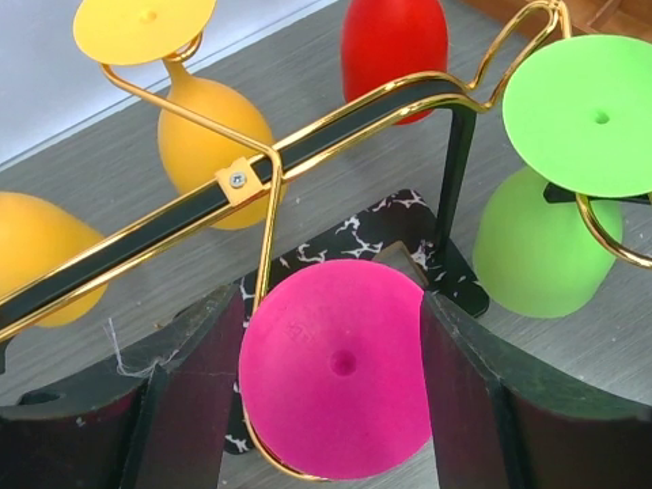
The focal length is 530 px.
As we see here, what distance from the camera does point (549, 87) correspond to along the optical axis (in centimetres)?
20.9

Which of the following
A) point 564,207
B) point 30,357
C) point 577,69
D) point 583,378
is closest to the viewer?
point 577,69

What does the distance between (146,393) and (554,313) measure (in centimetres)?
29.2

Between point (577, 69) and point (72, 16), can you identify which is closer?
point (577, 69)

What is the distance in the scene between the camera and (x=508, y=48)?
1.868 feet

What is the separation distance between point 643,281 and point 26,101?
2.089 feet

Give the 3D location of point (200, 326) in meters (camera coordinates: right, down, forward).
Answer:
(-0.026, 0.017, 0.111)

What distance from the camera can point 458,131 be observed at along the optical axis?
292mm

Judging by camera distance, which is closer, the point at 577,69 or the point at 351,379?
the point at 351,379

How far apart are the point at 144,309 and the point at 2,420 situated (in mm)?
498

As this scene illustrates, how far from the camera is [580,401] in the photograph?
0.238 feet

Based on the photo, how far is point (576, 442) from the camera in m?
0.05

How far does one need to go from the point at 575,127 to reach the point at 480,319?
29.8cm

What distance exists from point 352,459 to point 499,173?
408 mm

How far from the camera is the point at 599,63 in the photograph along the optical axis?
20.8 cm

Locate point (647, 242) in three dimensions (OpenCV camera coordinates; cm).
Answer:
(29.4, -0.2, 47.7)

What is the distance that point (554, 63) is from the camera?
0.21 meters

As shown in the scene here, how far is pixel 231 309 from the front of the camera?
0.13 m

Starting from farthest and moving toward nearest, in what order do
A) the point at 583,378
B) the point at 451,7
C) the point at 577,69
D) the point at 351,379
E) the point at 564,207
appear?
the point at 451,7 → the point at 583,378 → the point at 564,207 → the point at 577,69 → the point at 351,379

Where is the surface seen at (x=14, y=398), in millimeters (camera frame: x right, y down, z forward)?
(-292, 144, 501)

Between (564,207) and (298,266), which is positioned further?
(298,266)

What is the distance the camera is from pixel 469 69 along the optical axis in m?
0.57

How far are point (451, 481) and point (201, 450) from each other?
0.165 feet
